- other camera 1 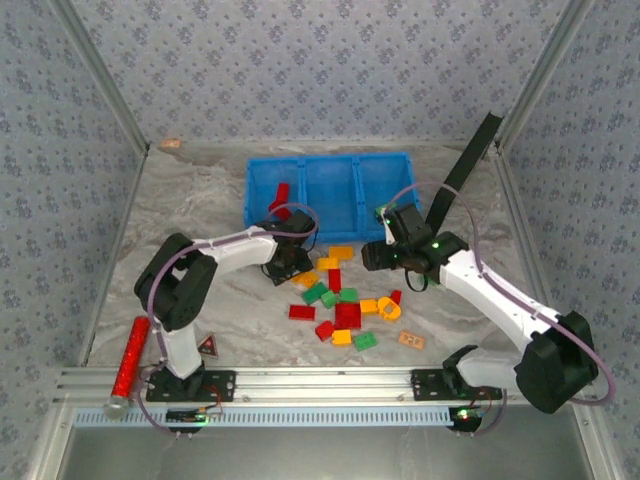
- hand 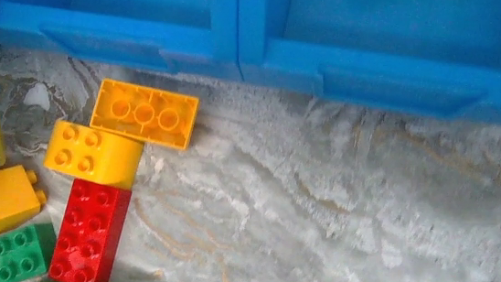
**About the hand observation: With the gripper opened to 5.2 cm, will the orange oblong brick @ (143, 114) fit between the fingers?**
Yes

